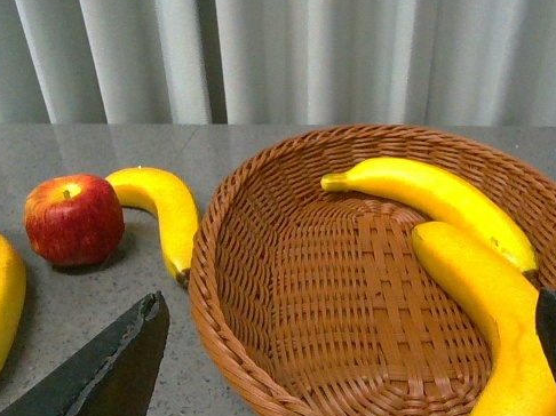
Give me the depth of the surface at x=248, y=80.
24.7 inches.
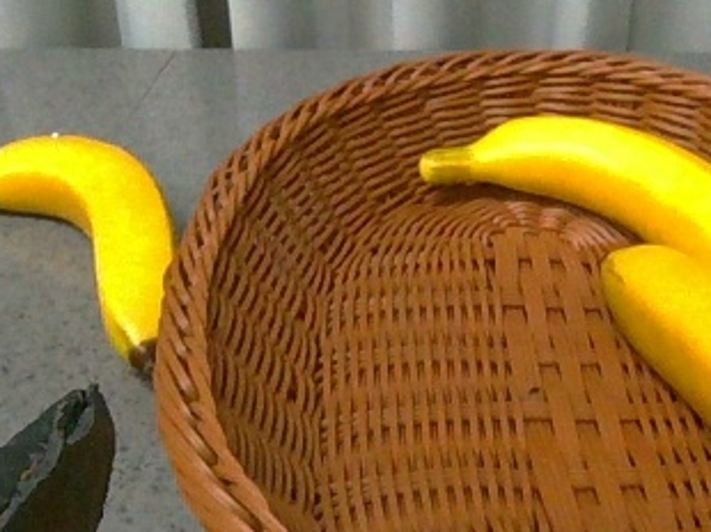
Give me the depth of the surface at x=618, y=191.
15.0 inches.
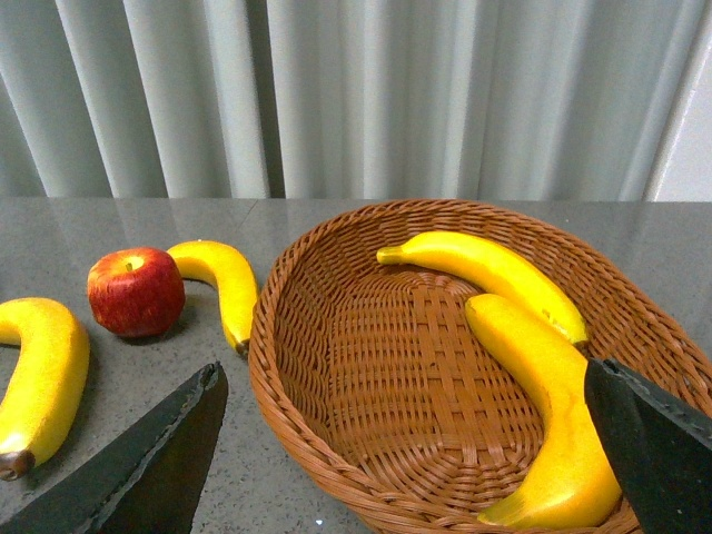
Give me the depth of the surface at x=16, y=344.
13.3 inches.
